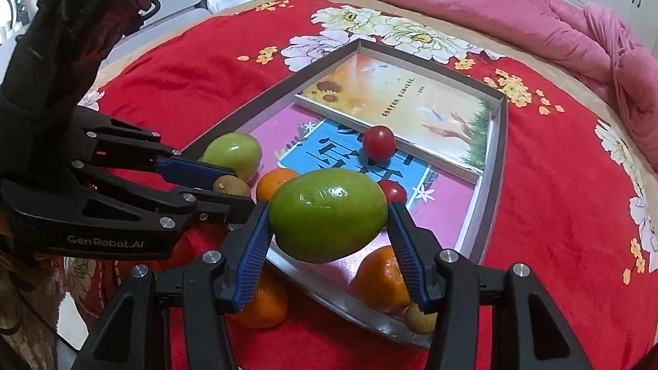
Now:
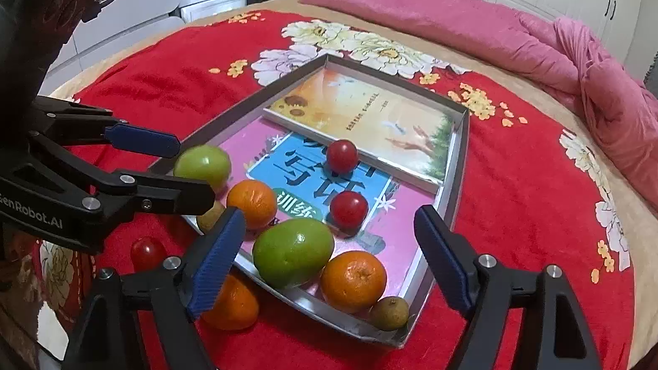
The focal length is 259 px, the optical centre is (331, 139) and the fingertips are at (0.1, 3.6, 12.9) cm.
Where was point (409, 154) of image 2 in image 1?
[448, 142]
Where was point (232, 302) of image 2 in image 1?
[260, 300]
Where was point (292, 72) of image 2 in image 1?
[324, 57]
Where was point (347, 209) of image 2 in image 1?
[384, 200]
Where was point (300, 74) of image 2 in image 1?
[332, 60]
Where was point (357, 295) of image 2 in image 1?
[393, 293]
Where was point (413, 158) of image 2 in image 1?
[452, 146]
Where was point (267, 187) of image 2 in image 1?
[300, 176]
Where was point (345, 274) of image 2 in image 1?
[383, 272]
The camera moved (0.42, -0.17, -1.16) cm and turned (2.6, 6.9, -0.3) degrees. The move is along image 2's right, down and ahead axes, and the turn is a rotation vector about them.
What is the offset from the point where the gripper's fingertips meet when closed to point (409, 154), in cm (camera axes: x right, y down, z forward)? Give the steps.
In image 1: (448, 142)
Lens distortion: small
Corrected for the turn = (448, 142) rotated by (-2.6, -6.9, 0.3) degrees = (412, 154)
Shift in x = 412 - 409 = 3 px, too small to triangulate
Depth by eye: about 25.2 cm
Right of the camera: about 7.9 cm
Down from the camera: about 1.5 cm
Offset = (right, down, depth) - fingertips = (7.9, 1.5, 25.2) - (0.1, 3.6, 12.9) = (7.8, -2.1, 12.3) cm
If I closed now, would that point be between the fingertips? no
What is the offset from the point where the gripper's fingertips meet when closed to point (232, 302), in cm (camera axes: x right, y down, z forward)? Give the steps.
In image 1: (260, 300)
Lens distortion: too large to triangulate
Depth by eye: about 12.1 cm
Right of the camera: about -5.8 cm
Down from the camera: about 9.5 cm
Offset = (right, down, depth) - fingertips = (-5.8, 9.5, 12.1) - (0.1, 3.6, 12.9) = (-5.9, 5.9, -0.8) cm
If I closed now, would that point be between the fingertips? no
